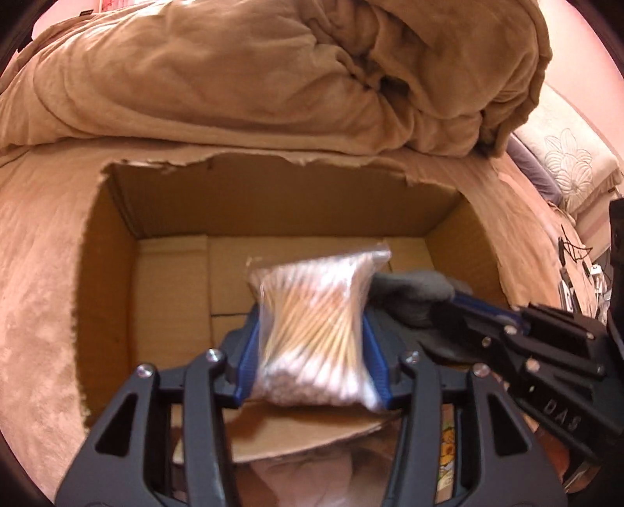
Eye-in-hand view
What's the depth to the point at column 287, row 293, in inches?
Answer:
4.5 in
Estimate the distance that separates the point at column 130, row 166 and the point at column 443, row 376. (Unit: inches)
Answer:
6.7 in
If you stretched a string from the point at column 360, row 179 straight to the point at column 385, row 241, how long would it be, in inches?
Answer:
3.0 in
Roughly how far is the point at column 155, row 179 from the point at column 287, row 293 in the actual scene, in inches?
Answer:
3.7 in
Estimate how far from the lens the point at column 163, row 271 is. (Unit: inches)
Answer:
5.3 in
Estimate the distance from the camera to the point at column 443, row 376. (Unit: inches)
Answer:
2.7 in
